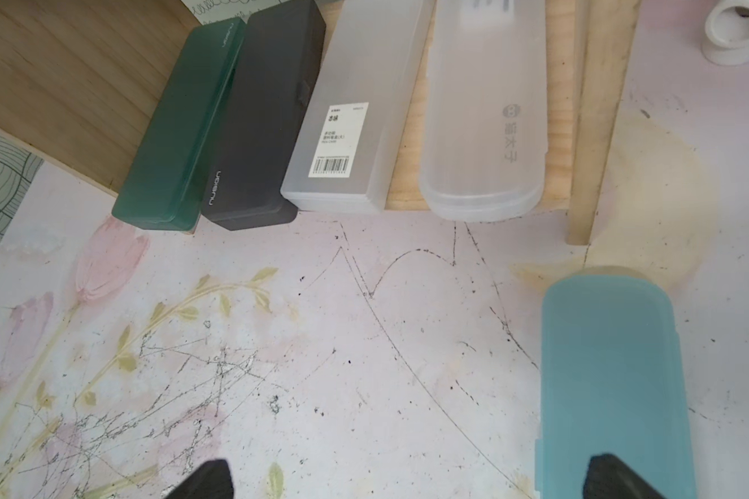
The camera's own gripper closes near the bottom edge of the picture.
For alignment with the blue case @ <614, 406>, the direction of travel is right.
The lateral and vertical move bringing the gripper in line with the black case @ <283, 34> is 10.5cm to the left and 10.5cm up.
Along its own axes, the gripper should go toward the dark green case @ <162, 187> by 19.7cm to the left and 0.1cm up.
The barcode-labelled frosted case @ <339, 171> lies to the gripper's left.
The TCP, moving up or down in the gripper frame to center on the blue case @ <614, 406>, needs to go 7.8cm down.
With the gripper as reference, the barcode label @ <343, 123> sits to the left.
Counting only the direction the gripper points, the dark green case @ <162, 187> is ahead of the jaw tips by 23.4cm.
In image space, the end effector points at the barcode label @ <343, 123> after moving up.
